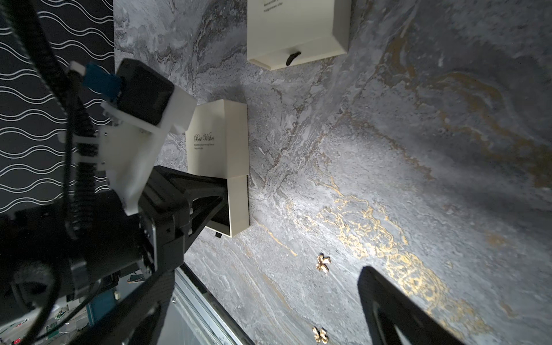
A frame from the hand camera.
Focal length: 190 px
If you stretched a string from pixel column 426, row 22 straight to pixel column 335, row 264, how long would it be?
7.3 inches
I want to know how far pixel column 306, row 304 is from the camera.
8.0 inches
Which object has the greater depth, pixel column 128, row 310 or pixel column 382, row 201?
Pixel column 382, row 201
Answer this for the image: pixel column 176, row 220 closer to the camera than pixel column 335, row 264? (Y/N)
Y
